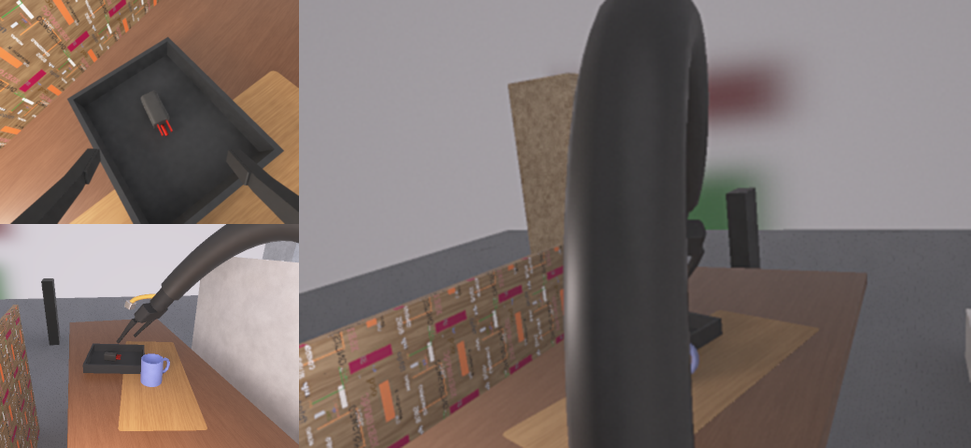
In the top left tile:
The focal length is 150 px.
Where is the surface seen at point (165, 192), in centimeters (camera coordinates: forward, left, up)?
(18.6, -2.0, -9.9)

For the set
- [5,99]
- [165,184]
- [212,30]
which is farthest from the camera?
[5,99]

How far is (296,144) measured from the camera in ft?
0.637

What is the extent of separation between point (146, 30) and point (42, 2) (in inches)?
10.81

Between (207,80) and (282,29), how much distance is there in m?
0.187

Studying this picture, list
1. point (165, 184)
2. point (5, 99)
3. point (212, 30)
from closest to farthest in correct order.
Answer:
point (165, 184), point (212, 30), point (5, 99)

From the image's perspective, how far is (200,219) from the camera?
0.150 m

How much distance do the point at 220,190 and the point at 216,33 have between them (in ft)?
0.816

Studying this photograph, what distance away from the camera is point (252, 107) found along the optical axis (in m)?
0.216

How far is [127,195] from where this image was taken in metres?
0.169

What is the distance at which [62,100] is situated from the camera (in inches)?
9.79

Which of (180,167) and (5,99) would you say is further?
(5,99)

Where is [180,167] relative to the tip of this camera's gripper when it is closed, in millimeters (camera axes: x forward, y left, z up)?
(89, -29, -41)

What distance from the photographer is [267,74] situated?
0.231 meters

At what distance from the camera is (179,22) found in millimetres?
284

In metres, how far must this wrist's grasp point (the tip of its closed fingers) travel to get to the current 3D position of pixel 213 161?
0.118

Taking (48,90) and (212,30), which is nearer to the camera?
(212,30)

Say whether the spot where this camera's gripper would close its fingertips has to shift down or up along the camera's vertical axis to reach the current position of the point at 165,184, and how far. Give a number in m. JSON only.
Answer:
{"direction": "down", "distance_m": 0.061}

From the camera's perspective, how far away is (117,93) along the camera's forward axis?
24.0 cm

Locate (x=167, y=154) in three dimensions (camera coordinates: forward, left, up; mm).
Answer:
(201, -24, -56)

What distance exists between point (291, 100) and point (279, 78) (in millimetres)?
37

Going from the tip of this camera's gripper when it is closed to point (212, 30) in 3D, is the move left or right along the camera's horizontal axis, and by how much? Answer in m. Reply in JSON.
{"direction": "right", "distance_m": 0.103}

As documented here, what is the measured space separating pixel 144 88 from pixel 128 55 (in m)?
0.077

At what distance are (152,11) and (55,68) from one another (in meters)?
0.356

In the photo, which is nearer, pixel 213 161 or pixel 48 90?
pixel 213 161

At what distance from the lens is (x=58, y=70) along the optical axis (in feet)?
1.608

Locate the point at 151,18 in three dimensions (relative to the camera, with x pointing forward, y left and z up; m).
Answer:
(0.294, -0.004, 0.182)
